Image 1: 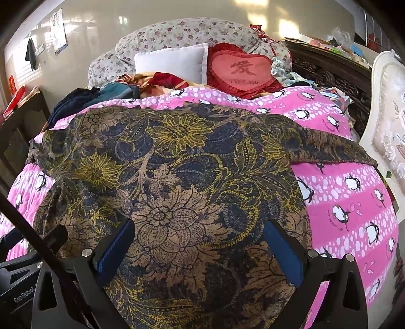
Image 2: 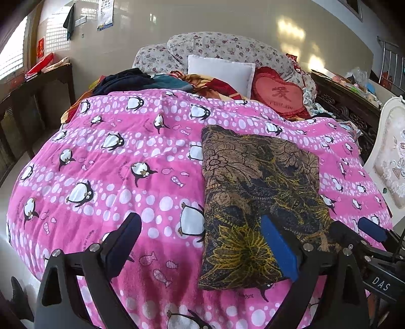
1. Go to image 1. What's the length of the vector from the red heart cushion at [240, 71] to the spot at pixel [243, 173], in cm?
As the crow flies, the red heart cushion at [240, 71] to the spot at pixel [243, 173] is 65.9cm.
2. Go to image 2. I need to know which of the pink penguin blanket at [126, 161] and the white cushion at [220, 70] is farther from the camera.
Of the pink penguin blanket at [126, 161] and the white cushion at [220, 70], the one farther from the camera is the white cushion.
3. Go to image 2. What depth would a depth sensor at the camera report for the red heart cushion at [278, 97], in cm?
The z-distance from the camera to the red heart cushion at [278, 97] is 75.2cm.
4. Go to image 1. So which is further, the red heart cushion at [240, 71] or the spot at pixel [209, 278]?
Of the red heart cushion at [240, 71] and the spot at pixel [209, 278], the more remote from the camera is the red heart cushion at [240, 71].
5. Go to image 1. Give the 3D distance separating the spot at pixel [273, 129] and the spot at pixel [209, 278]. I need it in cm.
Measured in 3D, the distance from the spot at pixel [273, 129] to the spot at pixel [209, 278] is 24.7cm.
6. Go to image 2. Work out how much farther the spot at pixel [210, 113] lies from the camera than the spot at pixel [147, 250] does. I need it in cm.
The camera's distance to the spot at pixel [210, 113] is greater than its distance to the spot at pixel [147, 250] by 20.6cm.
